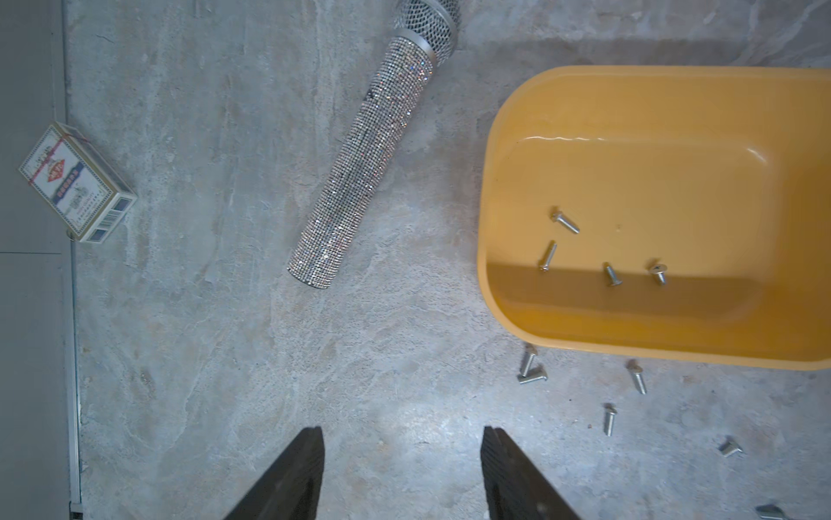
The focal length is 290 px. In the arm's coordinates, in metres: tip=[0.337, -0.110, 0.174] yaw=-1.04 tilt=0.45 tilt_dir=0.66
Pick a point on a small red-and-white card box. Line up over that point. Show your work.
Small red-and-white card box: at (76, 184)
Going straight down, the gripper lands at: (416, 327)
Offset right in the picture ≈ -0.300 m
Offset up in the picture ≈ 0.121 m
Picture right, in the arm's axes = (cos(yaw), sin(yaw)) = (cos(-1.04), sin(-1.04)) = (0.506, -0.862)
Picture up, in the arm's axes = (-sin(yaw), cos(yaw)) = (0.862, 0.506)
Move = offset right × picture right + offset up × picture up = -0.300 × (0.506, -0.862) + 0.121 × (0.862, 0.506) = (-0.047, 0.320) m
New position = tip + move = (0.337, -0.110) + (-0.047, 0.320) = (0.290, 0.210) m
Distance to move = √((-0.047)² + 0.320²) = 0.323 m
Lined up to begin with (within 0.02 m)? 0.323 ≥ 0.02, so no
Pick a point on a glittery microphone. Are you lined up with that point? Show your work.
Glittery microphone: at (364, 166)
Going straight down, the gripper lands at: (416, 327)
Offset right in the picture ≈ -0.037 m
Offset up in the picture ≈ 0.121 m
Picture right, in the arm's axes = (cos(yaw), sin(yaw)) = (cos(-1.04), sin(-1.04)) = (0.506, -0.862)
Picture up, in the arm's axes = (-sin(yaw), cos(yaw)) = (0.862, 0.506)
Move = offset right × picture right + offset up × picture up = -0.037 × (0.506, -0.862) + 0.121 × (0.862, 0.506) = (0.086, 0.093) m
New position = tip + move = (0.337, -0.110) + (0.086, 0.093) = (0.423, -0.017) m
Distance to move = √(0.086² + 0.093²) = 0.127 m
Lined up (within 0.02 m)? 0.127 ≥ 0.02, so no
